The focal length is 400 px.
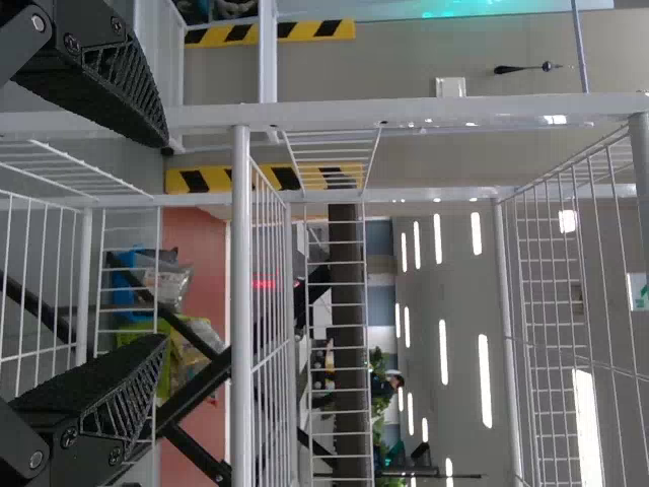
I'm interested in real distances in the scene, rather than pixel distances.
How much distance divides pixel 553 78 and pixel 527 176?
0.40m

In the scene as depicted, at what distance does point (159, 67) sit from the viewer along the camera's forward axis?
60.39 inches

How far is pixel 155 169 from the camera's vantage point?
5.294 ft

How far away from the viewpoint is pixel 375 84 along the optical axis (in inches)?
63.15

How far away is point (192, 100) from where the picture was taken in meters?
1.66

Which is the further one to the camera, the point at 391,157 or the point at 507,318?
the point at 391,157

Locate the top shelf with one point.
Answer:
[512,336]

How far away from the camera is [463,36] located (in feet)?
5.28

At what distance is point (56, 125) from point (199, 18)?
178.6 cm

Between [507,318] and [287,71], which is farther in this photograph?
[287,71]

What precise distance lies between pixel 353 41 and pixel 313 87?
0.26 m

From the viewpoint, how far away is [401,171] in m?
1.55

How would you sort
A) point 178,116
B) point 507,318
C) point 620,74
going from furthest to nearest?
point 620,74, point 507,318, point 178,116

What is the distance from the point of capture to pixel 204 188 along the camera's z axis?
1.61m

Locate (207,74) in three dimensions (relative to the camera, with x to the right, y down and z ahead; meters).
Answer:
(-0.490, -0.695, 1.667)

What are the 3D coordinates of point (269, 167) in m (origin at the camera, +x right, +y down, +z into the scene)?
(-0.218, -0.287, 1.598)

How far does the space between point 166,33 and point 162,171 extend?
55.0cm

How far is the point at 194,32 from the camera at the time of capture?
1.70 metres
